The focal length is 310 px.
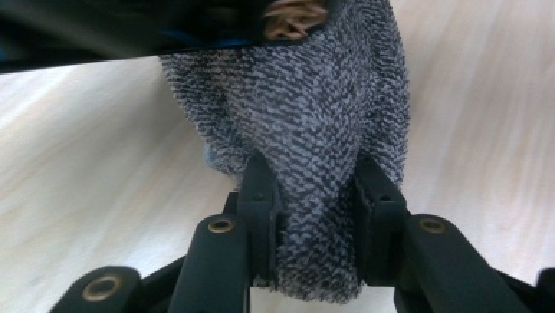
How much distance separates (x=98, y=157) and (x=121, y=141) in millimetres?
12

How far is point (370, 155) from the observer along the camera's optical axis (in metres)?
0.098

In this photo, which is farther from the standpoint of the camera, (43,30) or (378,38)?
(378,38)

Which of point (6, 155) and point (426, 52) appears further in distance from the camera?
point (426, 52)

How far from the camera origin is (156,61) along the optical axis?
162 millimetres

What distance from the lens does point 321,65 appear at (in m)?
0.085

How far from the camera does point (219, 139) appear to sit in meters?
0.100

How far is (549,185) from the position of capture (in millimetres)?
163

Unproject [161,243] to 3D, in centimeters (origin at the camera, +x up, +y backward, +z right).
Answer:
(-3.6, -12.7, -4.7)

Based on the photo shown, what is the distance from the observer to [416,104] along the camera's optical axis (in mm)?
172

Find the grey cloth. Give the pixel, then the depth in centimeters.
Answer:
(312, 128), 8.4 centimeters

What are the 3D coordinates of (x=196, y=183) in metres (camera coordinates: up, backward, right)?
(-0.012, -0.139, -0.036)

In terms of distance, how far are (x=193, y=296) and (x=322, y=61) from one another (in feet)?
0.215

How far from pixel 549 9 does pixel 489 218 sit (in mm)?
183

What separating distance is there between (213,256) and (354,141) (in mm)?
52

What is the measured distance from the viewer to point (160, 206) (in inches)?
5.24

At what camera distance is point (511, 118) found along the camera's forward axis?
0.582ft

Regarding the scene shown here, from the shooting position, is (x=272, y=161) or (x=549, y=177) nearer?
(x=272, y=161)
